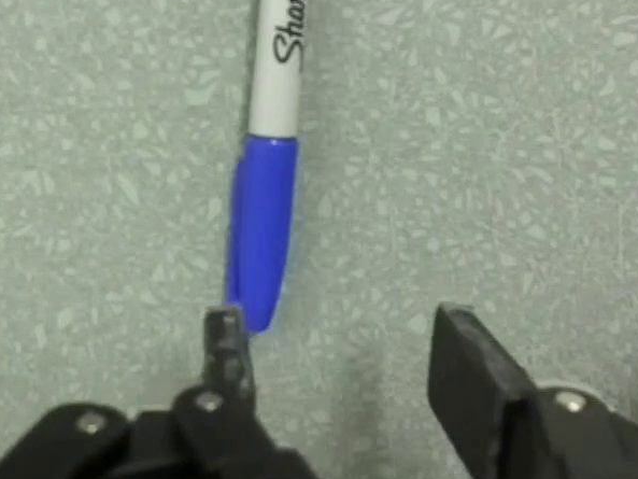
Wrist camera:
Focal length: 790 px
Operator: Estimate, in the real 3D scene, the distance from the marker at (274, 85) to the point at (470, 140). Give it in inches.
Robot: 2.0
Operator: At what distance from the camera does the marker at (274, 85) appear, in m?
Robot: 0.199
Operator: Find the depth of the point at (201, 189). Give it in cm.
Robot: 21.0
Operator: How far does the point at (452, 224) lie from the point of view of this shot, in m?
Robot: 0.212
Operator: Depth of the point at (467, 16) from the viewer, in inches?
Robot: 7.8
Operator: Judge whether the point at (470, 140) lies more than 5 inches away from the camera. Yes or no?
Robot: yes
